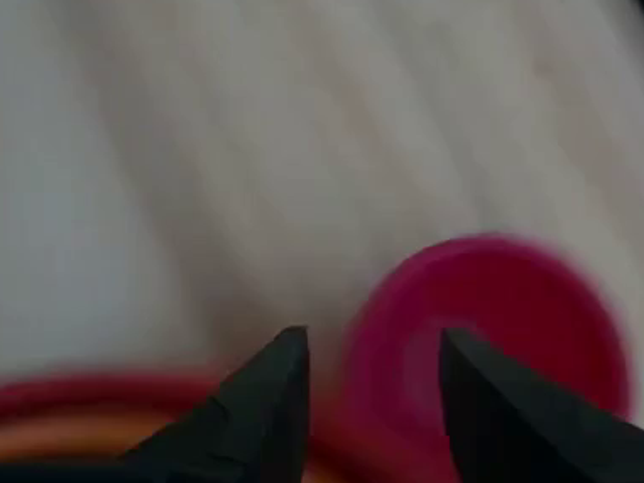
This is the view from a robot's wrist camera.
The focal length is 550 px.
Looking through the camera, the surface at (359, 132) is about 10.2 in away.
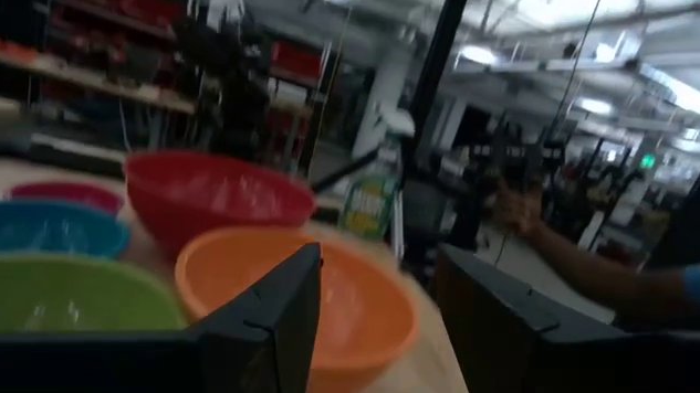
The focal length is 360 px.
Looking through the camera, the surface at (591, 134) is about 166.8 in away.
